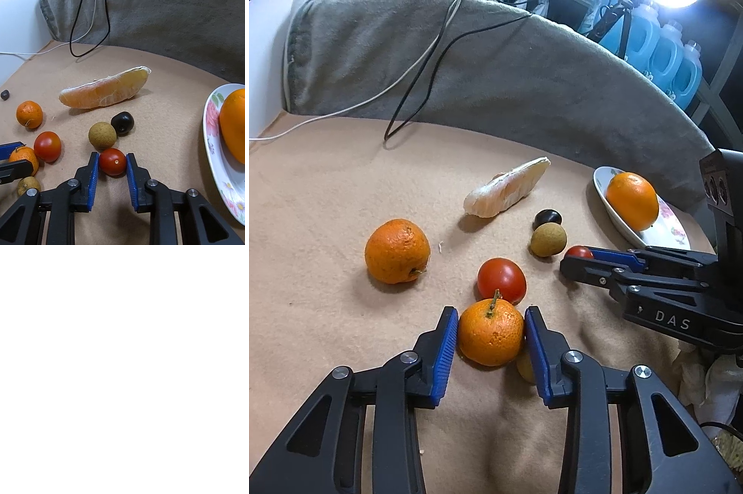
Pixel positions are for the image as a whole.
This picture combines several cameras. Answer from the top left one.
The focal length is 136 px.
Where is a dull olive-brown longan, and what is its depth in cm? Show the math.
Position in the image: (102, 135)
Opposite edges: (89, 140), (115, 131)
Size in the image = sqrt((115 - 89)^2 + (140 - 131)^2) = 28 px
True size: about 2.6 cm
Distance = focal length * true size / size in the image = 136 * 2.6 / 28 = 12.6 cm
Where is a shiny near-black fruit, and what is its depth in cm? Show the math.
Position in the image: (122, 123)
Opposite edges: (117, 113), (128, 132)
Size in the image = sqrt((128 - 117)^2 + (132 - 113)^2) = 22 px
True size: about 2.1 cm
Distance = focal length * true size / size in the image = 136 * 2.1 / 22 = 13.0 cm
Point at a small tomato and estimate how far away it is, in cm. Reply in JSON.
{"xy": [112, 161], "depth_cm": 10.8}
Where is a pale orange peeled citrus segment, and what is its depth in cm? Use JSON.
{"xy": [103, 93], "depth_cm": 15.8}
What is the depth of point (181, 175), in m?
0.11
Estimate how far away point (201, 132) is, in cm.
12.7
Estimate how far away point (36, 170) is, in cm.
12.7
